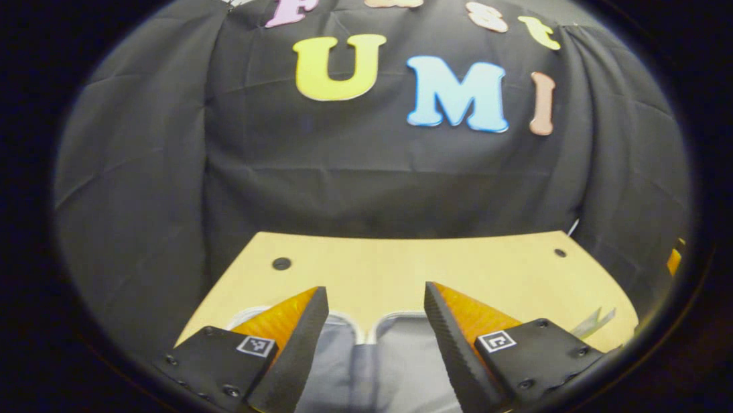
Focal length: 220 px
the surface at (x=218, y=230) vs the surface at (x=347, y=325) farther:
the surface at (x=218, y=230)
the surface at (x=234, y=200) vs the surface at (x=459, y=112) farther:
the surface at (x=234, y=200)
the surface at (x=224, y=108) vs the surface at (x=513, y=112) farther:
the surface at (x=224, y=108)
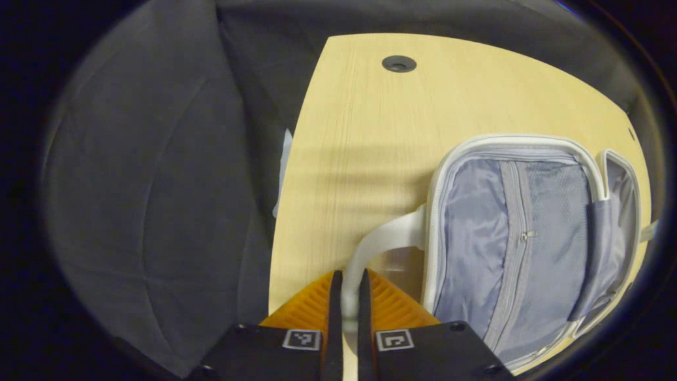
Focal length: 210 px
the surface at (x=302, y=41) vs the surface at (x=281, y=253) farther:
the surface at (x=302, y=41)
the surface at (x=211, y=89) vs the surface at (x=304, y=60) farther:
the surface at (x=304, y=60)
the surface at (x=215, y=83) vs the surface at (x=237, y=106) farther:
the surface at (x=237, y=106)
